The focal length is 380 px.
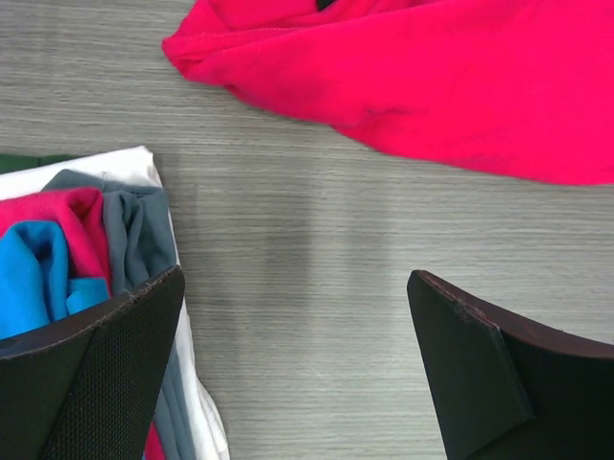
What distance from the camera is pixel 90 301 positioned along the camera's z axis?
152 millimetres

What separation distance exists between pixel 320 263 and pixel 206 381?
0.101m

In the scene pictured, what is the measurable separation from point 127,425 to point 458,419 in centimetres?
9.2

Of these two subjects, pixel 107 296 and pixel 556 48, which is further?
pixel 556 48

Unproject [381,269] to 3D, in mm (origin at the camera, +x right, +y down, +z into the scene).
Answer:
(47, 24, 240)

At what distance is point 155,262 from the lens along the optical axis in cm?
20.4

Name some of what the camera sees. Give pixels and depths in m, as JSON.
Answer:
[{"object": "pink-red t-shirt", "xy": [67, 217], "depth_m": 0.164}, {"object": "bright blue t-shirt", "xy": [30, 278], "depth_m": 0.148}]

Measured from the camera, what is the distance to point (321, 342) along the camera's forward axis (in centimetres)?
23.6

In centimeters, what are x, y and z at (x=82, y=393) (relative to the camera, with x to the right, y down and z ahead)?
(-4.9, 3.5, 8.0)

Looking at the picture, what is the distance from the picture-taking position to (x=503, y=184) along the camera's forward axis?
24.7 cm

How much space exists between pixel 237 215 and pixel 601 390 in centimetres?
20.3

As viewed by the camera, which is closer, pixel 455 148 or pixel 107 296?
pixel 107 296

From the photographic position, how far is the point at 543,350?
0.071m

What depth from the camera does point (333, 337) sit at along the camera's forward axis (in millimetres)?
236

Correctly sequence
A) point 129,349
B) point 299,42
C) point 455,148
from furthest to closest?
point 455,148 > point 299,42 > point 129,349

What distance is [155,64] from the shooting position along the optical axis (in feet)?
0.774

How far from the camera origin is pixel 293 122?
0.787ft

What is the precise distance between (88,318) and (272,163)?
16.2 centimetres
